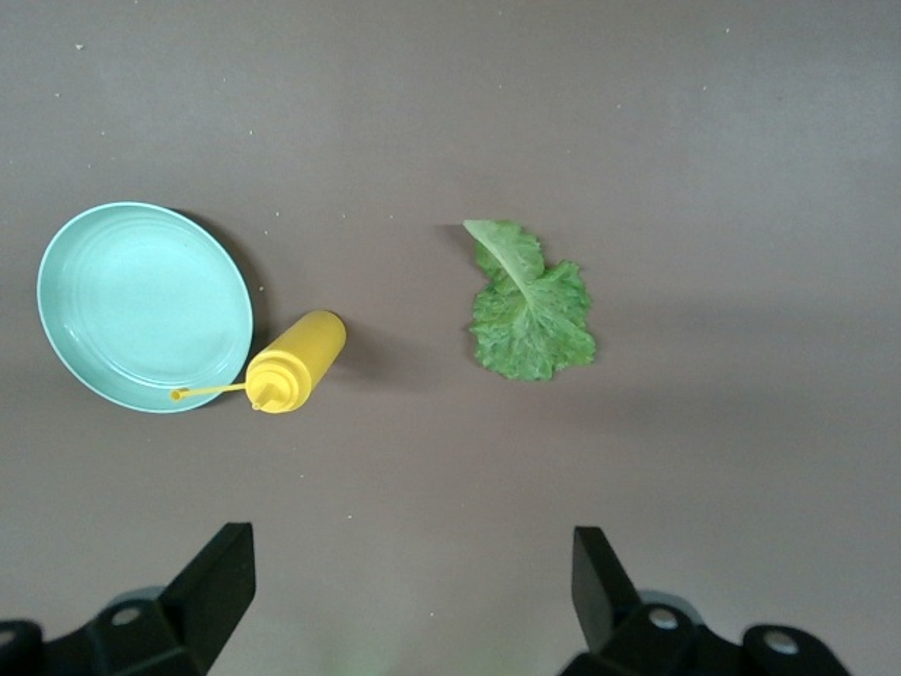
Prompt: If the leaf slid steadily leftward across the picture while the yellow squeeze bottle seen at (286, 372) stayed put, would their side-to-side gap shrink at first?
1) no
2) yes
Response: 2

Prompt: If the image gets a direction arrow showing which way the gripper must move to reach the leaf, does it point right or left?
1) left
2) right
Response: 2

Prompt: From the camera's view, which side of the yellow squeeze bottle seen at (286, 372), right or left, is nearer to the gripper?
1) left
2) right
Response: 2

